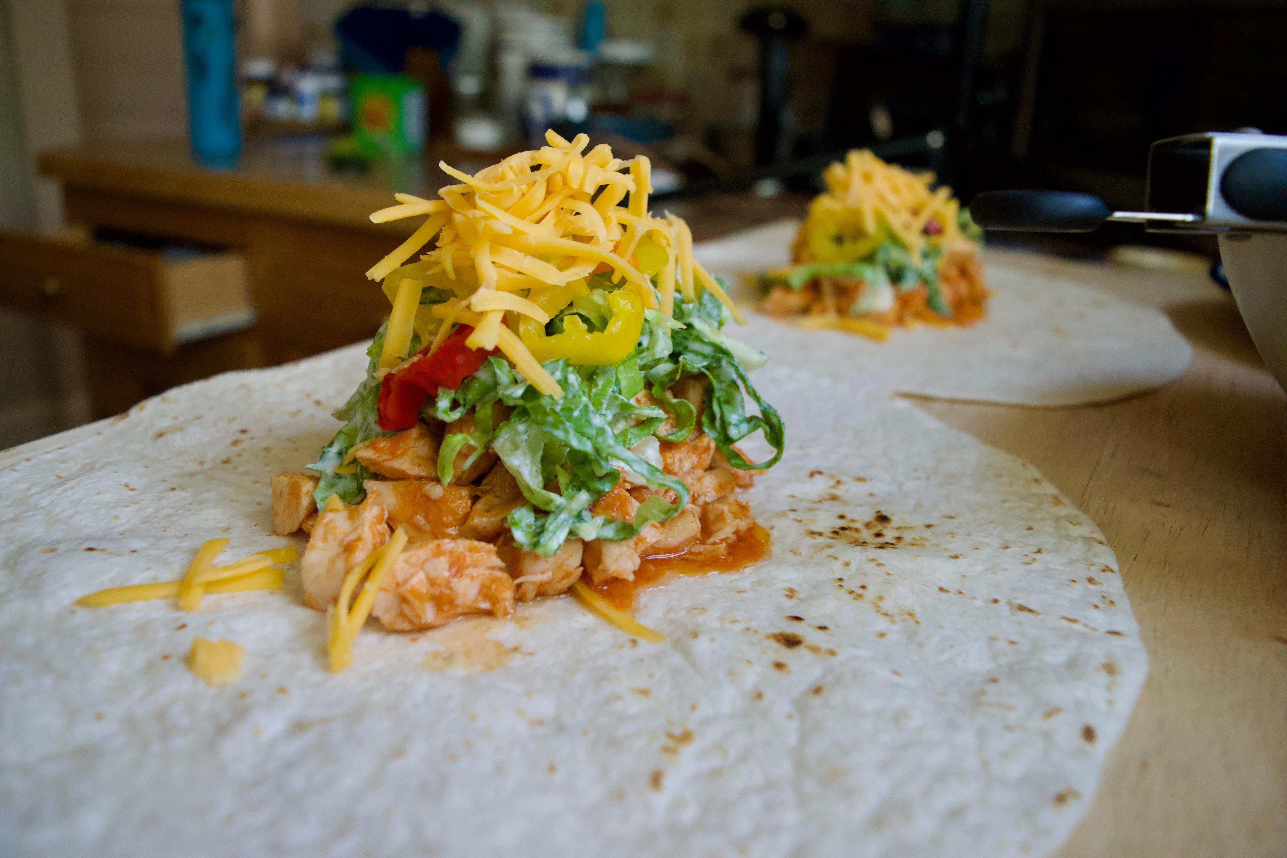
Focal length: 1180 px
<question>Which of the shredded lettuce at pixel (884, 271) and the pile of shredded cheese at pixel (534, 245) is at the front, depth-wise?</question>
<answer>The pile of shredded cheese.</answer>
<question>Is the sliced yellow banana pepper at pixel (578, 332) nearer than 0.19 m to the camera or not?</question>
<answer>No.</answer>
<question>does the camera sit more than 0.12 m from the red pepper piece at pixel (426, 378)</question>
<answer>Yes.</answer>
